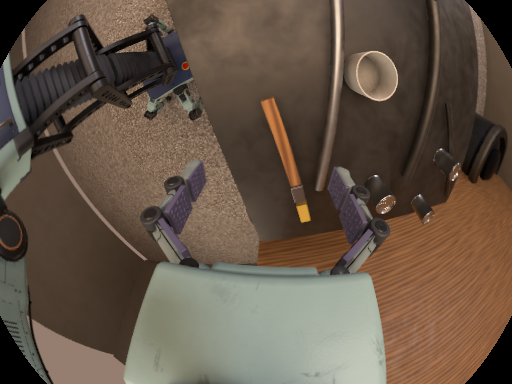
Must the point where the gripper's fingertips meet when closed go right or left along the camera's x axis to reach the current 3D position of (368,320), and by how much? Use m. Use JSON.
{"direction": "right", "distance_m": 0.024}

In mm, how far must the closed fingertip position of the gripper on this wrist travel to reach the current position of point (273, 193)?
314

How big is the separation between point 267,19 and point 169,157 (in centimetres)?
142.8

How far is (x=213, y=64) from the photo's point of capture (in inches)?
10.02

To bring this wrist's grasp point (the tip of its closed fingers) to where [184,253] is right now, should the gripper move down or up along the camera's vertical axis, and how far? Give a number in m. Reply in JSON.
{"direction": "down", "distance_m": 0.044}

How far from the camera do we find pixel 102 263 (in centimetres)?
207.2

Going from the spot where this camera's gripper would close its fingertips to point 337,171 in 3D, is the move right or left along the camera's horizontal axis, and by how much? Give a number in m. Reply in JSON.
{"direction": "right", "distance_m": 0.054}

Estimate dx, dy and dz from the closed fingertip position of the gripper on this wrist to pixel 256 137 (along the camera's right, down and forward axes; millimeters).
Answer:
(-9, -101, 214)

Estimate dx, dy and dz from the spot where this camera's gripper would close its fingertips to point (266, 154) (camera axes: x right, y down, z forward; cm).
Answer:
(1.4, -6.9, 23.9)

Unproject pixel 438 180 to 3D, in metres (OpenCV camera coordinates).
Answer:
(0.647, -0.041, 0.356)

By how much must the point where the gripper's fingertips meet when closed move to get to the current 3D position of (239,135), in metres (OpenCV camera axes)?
(-0.045, -0.105, 0.213)

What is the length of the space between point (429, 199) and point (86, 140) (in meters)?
2.858

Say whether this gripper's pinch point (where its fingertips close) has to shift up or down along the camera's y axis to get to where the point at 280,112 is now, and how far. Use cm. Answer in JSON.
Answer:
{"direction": "up", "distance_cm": 14.2}

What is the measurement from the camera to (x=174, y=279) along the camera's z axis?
0.148 ft

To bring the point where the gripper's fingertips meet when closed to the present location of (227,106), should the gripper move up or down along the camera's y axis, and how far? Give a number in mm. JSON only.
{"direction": "up", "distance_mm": 156}

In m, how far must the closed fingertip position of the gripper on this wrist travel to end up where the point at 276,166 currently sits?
0.264

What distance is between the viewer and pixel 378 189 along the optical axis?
0.349 metres

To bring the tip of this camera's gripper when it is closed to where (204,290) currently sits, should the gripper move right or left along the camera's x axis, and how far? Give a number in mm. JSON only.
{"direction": "left", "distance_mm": 25}

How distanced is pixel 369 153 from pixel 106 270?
389.9 cm

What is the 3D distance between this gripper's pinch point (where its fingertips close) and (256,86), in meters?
0.233
